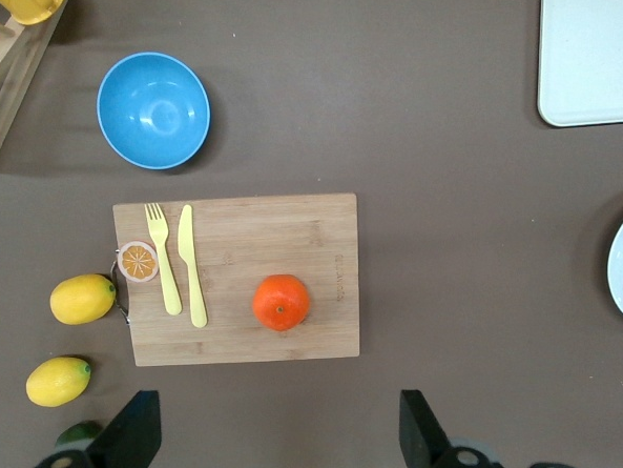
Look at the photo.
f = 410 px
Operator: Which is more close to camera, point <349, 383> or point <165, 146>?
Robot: The nearer one is point <165, 146>.
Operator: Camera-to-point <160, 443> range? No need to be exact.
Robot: 15cm, roughly.
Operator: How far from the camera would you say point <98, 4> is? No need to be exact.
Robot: Approximately 51cm.
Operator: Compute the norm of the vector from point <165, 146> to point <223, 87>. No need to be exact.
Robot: They're about 11cm apart.
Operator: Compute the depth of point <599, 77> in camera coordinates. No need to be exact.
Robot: Estimated at 54cm.
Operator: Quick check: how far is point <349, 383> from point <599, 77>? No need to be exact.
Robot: Just about 54cm.
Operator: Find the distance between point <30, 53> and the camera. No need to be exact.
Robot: Depth: 50cm.
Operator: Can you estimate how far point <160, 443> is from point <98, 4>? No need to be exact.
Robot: About 56cm, straight-line.
